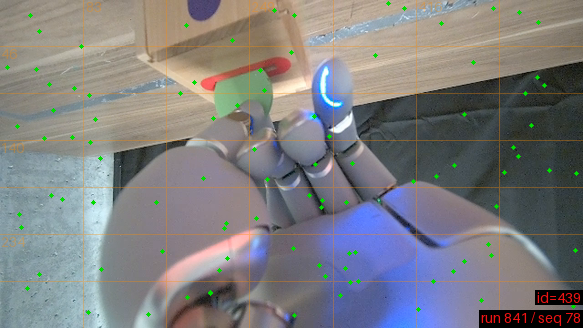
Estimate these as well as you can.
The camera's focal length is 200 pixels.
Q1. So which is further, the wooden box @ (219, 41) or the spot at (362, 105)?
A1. The spot at (362, 105)

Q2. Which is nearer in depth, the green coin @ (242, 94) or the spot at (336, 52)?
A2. The green coin @ (242, 94)

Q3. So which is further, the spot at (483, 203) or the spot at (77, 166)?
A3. The spot at (77, 166)

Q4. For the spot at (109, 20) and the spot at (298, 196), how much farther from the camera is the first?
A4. Roughly 9.2 centimeters

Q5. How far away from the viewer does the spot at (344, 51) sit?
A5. Roughly 28.6 centimeters

